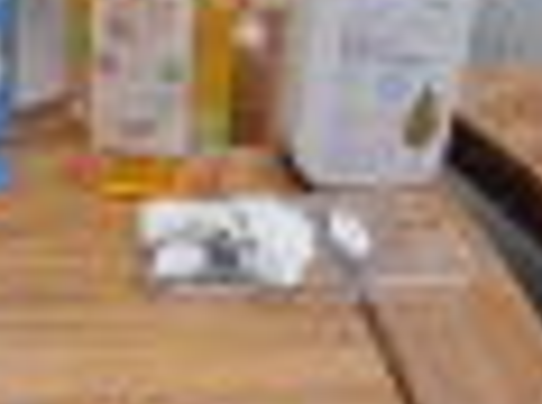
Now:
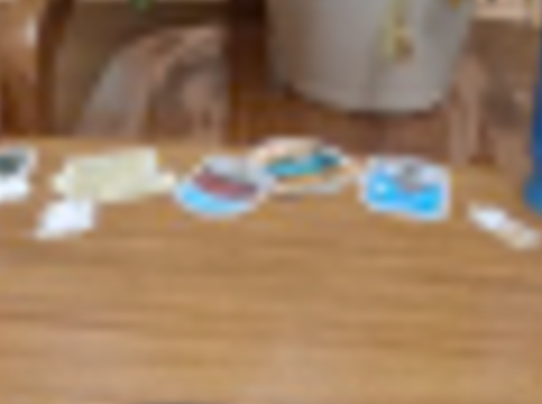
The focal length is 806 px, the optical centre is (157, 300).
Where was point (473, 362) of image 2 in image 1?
out of view
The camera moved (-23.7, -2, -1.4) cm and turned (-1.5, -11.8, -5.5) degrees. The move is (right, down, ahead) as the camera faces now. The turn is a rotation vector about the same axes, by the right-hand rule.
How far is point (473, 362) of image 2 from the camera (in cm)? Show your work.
In image 1: out of view, so can't triangulate
Depth ≈ 33.1 cm
